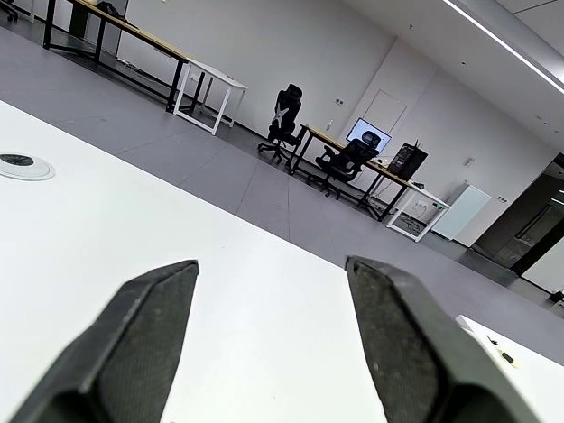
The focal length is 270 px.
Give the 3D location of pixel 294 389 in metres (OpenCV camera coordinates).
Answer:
(0.010, 0.142, 0.208)

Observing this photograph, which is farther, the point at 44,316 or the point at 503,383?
the point at 44,316

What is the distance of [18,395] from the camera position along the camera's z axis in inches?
5.22

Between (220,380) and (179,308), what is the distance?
0.142m

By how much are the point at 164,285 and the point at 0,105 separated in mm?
478

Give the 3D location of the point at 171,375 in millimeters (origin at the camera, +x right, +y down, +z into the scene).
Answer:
(-33, 48, 77)

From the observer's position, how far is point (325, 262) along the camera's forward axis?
1.319ft

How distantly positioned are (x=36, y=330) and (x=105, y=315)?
0.540 feet

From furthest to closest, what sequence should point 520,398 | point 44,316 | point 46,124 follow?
point 46,124 → point 44,316 → point 520,398

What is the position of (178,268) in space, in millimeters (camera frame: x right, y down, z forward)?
(-33, 18, 85)

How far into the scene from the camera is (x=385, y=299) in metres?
0.068

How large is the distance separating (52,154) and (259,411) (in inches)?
14.09

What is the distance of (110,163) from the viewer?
36.5 cm

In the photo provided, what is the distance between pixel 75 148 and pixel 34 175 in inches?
3.44

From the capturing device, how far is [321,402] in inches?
8.21

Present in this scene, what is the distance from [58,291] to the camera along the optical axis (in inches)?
7.58

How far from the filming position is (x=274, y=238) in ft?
1.306

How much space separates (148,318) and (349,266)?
6.5 cm

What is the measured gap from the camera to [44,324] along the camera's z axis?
171mm

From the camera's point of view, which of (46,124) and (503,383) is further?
(46,124)

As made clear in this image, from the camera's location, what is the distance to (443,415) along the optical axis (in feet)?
0.161

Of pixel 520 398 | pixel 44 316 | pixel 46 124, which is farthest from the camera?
pixel 46 124
